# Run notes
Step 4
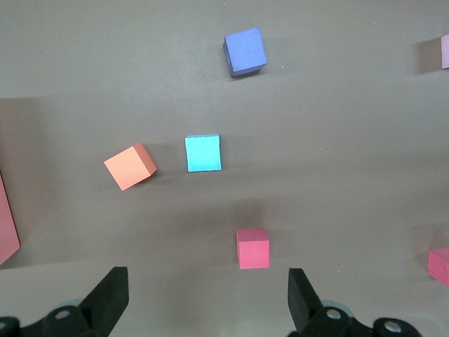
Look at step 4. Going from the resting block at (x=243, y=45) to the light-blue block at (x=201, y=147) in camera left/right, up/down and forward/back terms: 0.07 meters left, 0.16 meters down and 0.03 meters forward.
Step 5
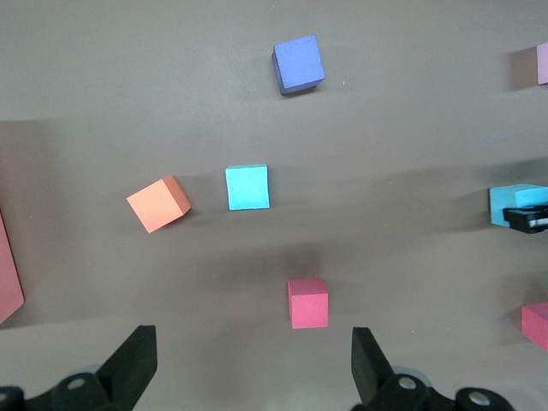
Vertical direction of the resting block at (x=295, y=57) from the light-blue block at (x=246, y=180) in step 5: up
